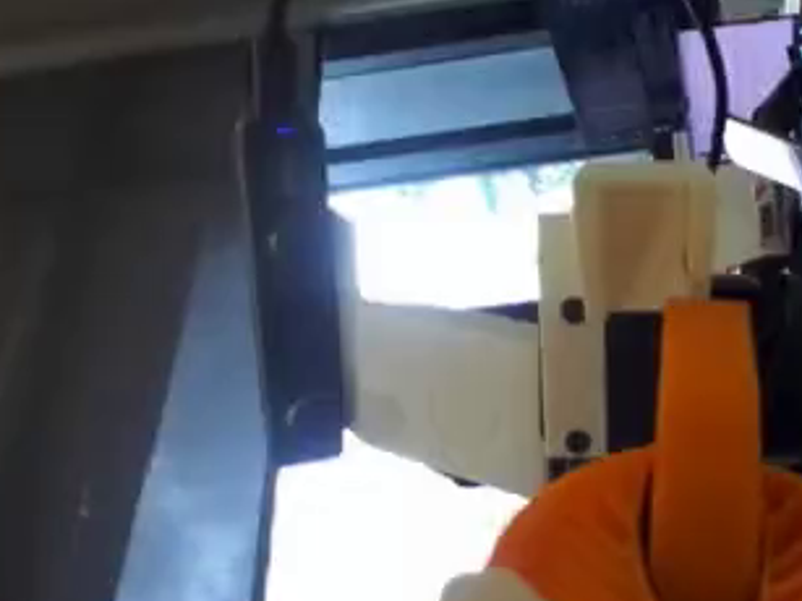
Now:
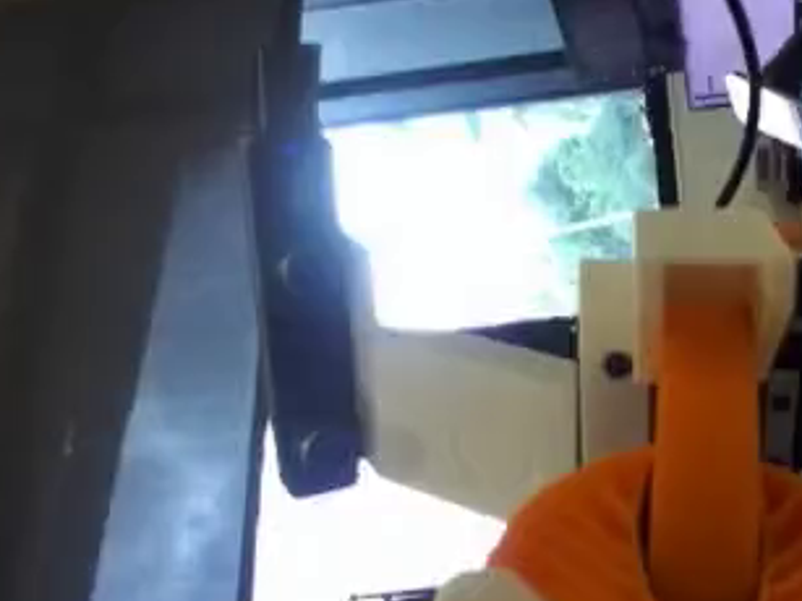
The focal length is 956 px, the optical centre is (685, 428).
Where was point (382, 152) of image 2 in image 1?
[396, 216]
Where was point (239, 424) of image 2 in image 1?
[250, 483]
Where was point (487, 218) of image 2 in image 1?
[498, 276]
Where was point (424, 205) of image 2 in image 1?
[437, 264]
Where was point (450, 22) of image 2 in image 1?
[464, 90]
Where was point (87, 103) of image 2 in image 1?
[114, 171]
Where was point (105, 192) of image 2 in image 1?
[129, 254]
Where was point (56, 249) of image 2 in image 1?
[79, 310]
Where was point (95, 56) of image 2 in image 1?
[123, 126]
